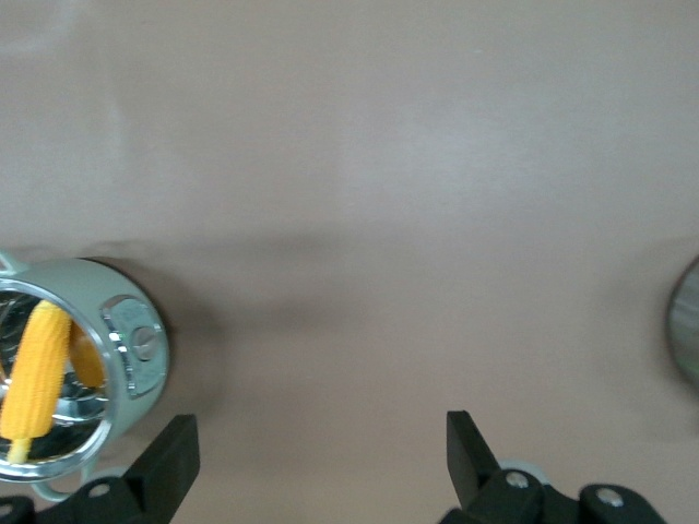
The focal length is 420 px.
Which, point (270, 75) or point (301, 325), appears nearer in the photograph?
point (270, 75)

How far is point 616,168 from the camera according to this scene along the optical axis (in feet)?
1.64

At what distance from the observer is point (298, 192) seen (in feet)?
1.74

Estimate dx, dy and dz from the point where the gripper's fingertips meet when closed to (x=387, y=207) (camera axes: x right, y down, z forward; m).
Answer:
(0.054, -0.129, 0.363)

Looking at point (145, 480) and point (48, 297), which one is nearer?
point (145, 480)

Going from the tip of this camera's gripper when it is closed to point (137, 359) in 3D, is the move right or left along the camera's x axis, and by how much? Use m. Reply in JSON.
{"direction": "left", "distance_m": 0.235}

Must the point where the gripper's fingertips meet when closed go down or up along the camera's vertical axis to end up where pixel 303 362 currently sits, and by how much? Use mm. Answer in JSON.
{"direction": "down", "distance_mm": 74}

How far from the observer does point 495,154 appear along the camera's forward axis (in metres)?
0.51

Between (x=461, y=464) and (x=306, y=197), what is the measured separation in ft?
1.43

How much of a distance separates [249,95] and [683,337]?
60.1 centimetres

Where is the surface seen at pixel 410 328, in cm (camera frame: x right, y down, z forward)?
(7.5, 8.3, 54.9)

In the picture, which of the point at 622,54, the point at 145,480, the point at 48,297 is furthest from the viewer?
the point at 622,54

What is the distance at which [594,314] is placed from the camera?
1.737 ft

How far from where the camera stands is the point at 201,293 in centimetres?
56.2

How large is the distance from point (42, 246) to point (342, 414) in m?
0.47

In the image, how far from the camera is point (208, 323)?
1.865 feet

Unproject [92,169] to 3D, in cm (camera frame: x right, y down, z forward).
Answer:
(-33.8, -12.2, 54.5)

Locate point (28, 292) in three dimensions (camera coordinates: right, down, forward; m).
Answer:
(-0.338, 0.030, 0.437)

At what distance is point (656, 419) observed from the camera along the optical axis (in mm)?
546

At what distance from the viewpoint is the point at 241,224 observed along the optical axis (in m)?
0.54

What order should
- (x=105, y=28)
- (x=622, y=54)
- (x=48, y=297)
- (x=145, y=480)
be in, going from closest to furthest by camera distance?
(x=145, y=480) < (x=48, y=297) < (x=622, y=54) < (x=105, y=28)

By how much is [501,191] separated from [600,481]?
1.362 ft

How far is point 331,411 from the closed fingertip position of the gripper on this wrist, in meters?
0.43

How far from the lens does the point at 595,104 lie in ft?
1.61

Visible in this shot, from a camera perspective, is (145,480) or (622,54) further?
(622,54)

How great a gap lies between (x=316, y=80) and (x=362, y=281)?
0.829 ft

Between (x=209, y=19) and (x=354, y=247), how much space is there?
0.33 metres
